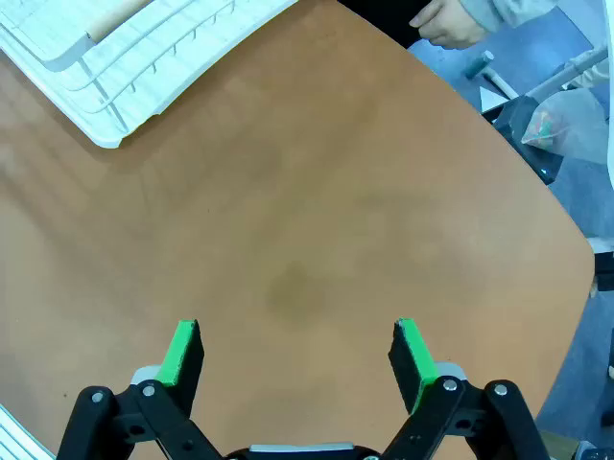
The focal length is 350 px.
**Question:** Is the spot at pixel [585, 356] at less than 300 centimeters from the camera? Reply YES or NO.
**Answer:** YES

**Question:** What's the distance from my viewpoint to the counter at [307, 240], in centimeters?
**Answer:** roughly 31.1 centimeters

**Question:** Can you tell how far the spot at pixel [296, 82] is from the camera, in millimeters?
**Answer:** roughly 327 millimeters

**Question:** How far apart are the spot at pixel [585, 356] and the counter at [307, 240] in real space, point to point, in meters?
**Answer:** roughly 1.561 meters

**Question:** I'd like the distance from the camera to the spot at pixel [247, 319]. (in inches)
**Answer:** roughly 11.5 inches

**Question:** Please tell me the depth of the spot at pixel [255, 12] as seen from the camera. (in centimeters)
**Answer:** roughly 32.2 centimeters

